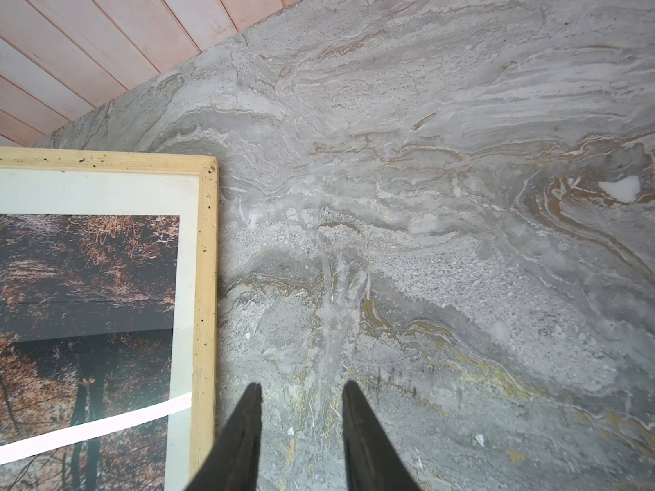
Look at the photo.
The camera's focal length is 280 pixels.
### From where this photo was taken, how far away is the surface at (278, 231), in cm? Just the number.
27.9

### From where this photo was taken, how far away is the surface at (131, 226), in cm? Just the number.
26.6

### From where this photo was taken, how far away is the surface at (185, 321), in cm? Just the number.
25.9

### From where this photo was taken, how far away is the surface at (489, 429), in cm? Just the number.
20.4

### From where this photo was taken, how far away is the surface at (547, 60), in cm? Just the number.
24.8

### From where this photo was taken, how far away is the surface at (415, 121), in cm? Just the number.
26.7

